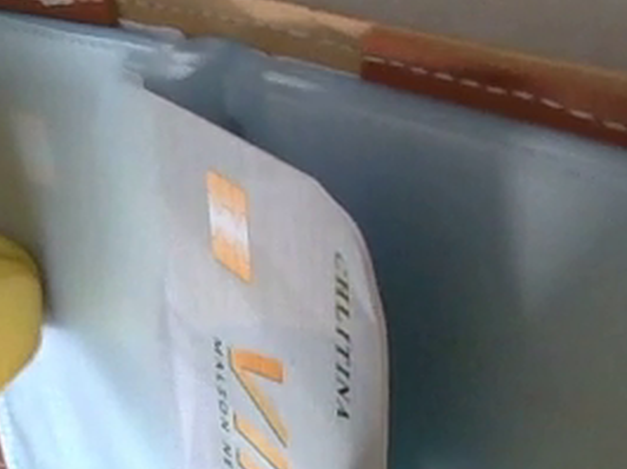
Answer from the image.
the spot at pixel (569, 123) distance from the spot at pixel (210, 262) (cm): 5
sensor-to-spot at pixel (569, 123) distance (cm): 9
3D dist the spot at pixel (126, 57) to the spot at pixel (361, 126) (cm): 4
